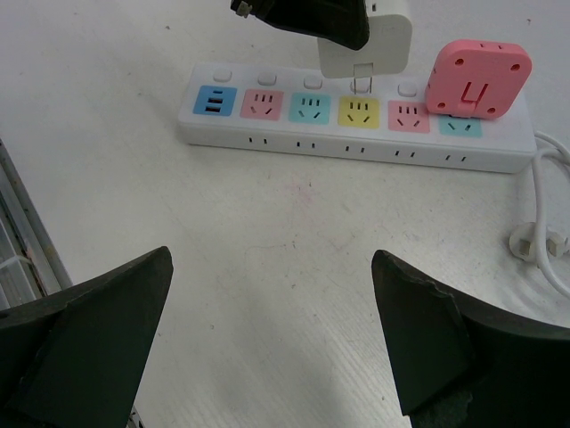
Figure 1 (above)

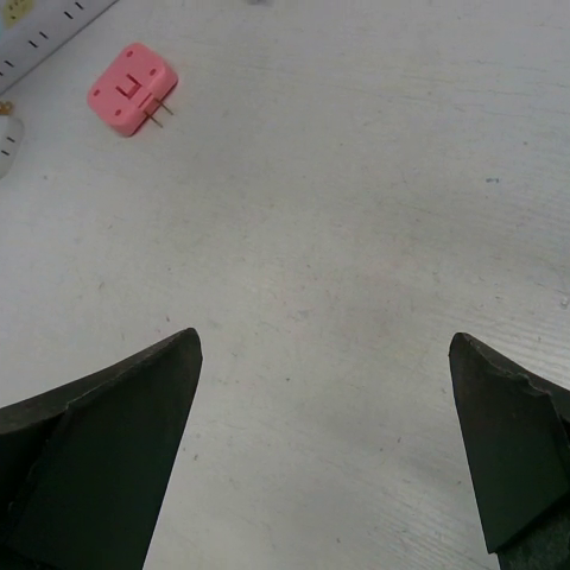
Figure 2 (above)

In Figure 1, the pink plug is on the right.
